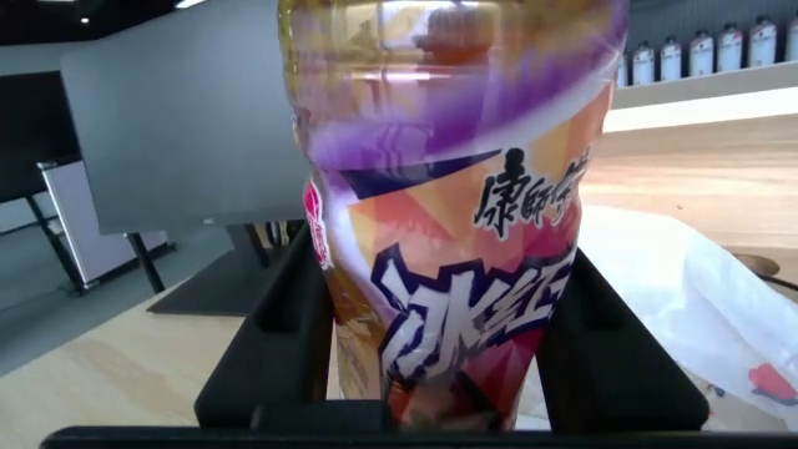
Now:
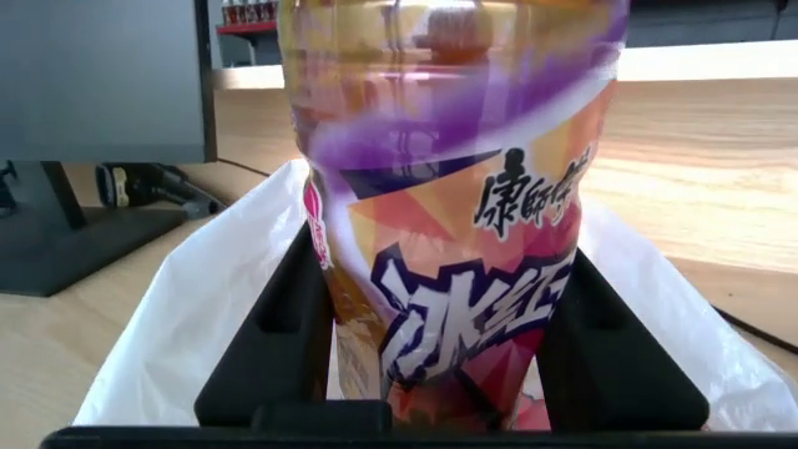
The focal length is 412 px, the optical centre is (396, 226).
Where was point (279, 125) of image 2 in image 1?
hidden
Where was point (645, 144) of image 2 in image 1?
[727, 154]
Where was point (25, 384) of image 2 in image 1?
hidden
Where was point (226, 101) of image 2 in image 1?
hidden
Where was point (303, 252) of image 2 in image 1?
on the gripper
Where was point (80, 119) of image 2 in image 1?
[275, 191]
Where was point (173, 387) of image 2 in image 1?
hidden
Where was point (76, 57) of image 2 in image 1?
[271, 150]
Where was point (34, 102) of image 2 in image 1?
[243, 183]
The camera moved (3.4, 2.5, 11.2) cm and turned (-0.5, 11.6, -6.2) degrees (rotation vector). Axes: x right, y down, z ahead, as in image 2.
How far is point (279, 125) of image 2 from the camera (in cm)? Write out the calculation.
Match in image 1: hidden, so can't triangulate
Depth ≈ 46.9 cm
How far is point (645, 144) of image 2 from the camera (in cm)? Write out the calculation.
Match in image 1: (727, 154)
Lens distortion: small
Without the rotation = (727, 154) rotated by (0.5, -11.6, 6.2) degrees = (613, 187)
Shift in y = 187 - 144 = 43 px
Pixels from centre = 187 - 226 = -39 px
Depth = (focal length × move down - pixels from centre × move ahead) / shift = (412 × 2.5 - (-39) × 11.2) / 43 = (1030 - (-436.8)) / 43 = 1466.8 / 43 = 34.1 cm
